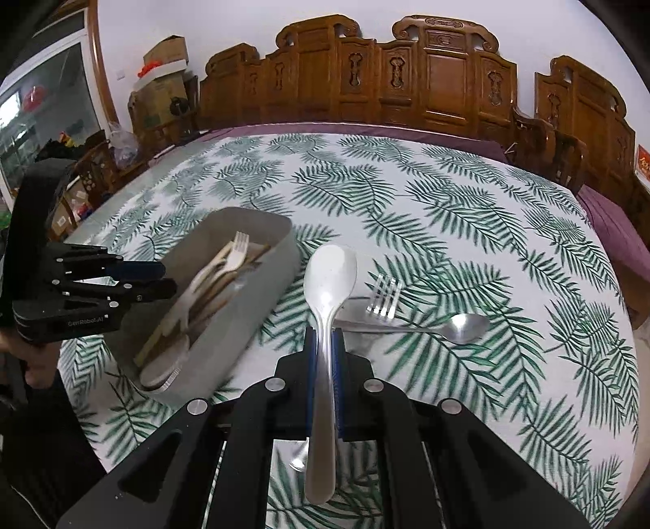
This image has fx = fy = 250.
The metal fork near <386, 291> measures 2.6 centimetres across.
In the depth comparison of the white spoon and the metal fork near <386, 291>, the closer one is the white spoon.
